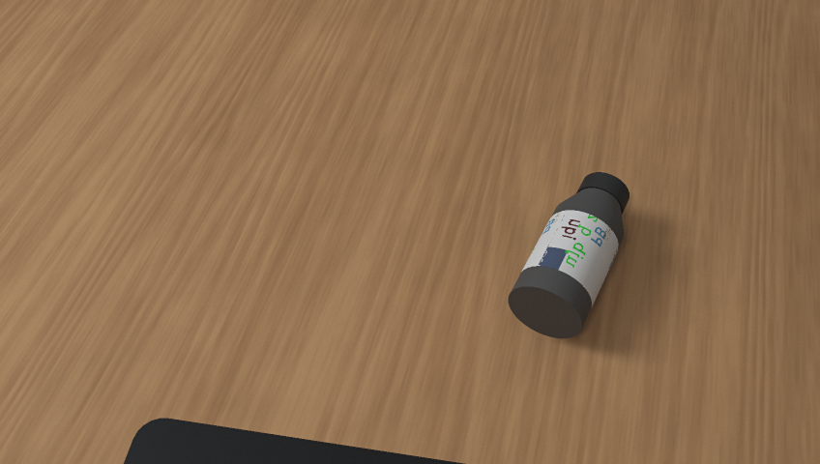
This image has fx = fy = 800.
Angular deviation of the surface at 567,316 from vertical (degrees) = 0
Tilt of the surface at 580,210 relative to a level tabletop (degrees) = 14
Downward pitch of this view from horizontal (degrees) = 53
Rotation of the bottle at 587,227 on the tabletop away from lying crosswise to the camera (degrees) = 62
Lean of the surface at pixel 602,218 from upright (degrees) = 68
